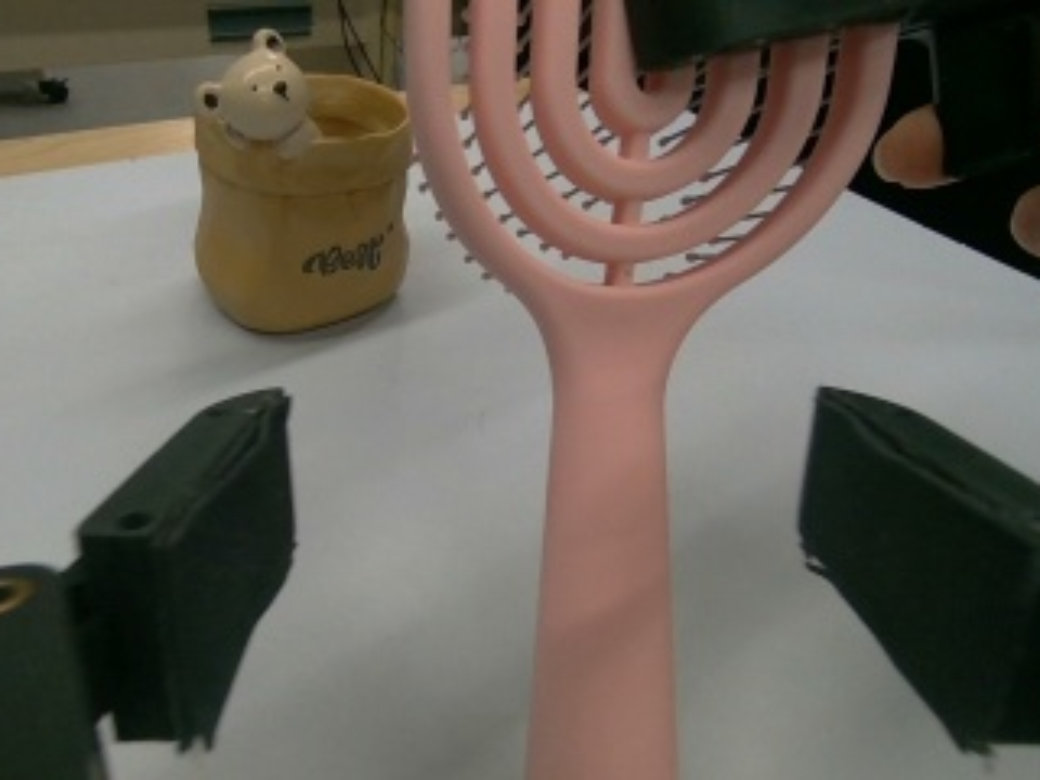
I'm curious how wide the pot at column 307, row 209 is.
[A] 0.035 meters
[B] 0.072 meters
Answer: B
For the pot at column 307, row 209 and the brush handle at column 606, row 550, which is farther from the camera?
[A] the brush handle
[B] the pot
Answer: B
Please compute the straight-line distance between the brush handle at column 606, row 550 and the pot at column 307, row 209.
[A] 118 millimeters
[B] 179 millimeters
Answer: B
